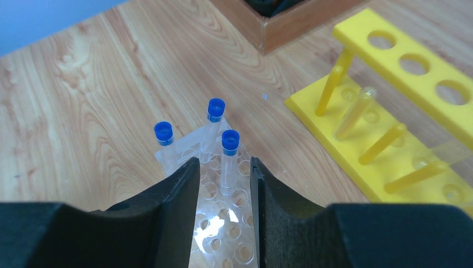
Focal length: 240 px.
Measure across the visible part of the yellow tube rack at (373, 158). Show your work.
Physical size ≈ 12.1 cm
Edges: (358, 186), (444, 61)
Size in pixels = √((444 - 358)² + (186 - 61)²) = 152 px
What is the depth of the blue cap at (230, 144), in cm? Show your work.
Physical size ≈ 1.9 cm
Edges: (230, 129), (230, 156)
Size in pixels = 156 - 129 = 27 px
Depth = focal length × physical size / size in pixels = 240 × 1.9 / 27 = 16.9 cm
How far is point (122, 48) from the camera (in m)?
0.341
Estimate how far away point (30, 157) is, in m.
0.272
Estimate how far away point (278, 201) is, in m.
0.080
